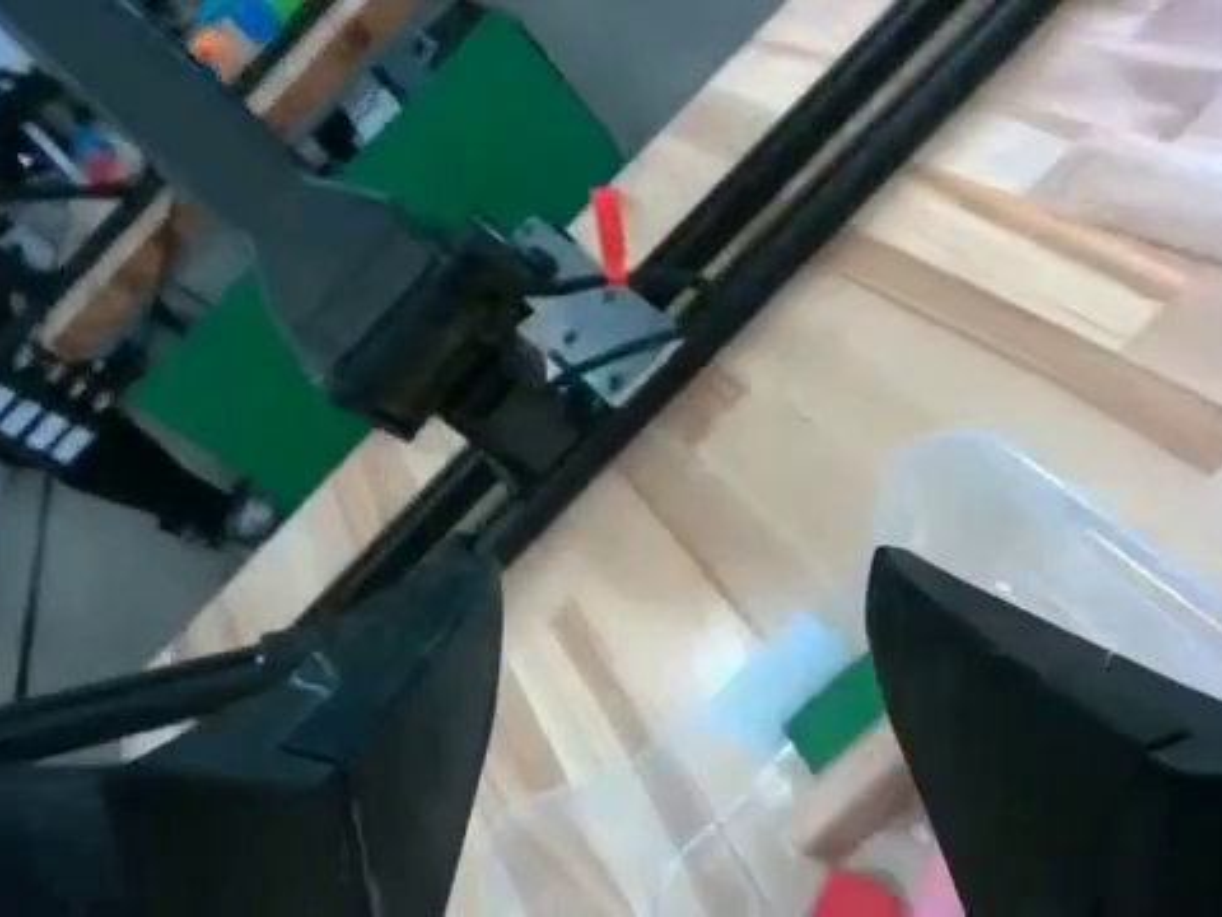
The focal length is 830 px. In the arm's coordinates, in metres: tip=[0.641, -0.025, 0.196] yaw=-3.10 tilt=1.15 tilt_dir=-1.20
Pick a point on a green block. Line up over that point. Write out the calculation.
Green block: at (841, 714)
Spot straight below the gripper: (1058, 876)
Error right in the picture ≈ -0.045 m
Error up in the picture ≈ 0.048 m
Picture right, in the arm's axes = (cos(yaw), sin(yaw)) = (cos(-3.10), sin(-3.10)) = (-0.999, -0.042)
Picture up, in the arm's axes = (-sin(yaw), cos(yaw)) = (0.042, -0.999)
Move = error right × picture right + error up × picture up = -0.045 × (-0.999, -0.042) + 0.048 × (0.042, -0.999) = (0.047, -0.046) m
Target = tip + move = (0.641, -0.025) + (0.047, -0.046) = (0.688, -0.071) m
Length of the move = √(0.047² + (-0.046)²) = 0.066 m
Lined up to begin with (within 0.02 m)? 0.066 ≥ 0.02, so no
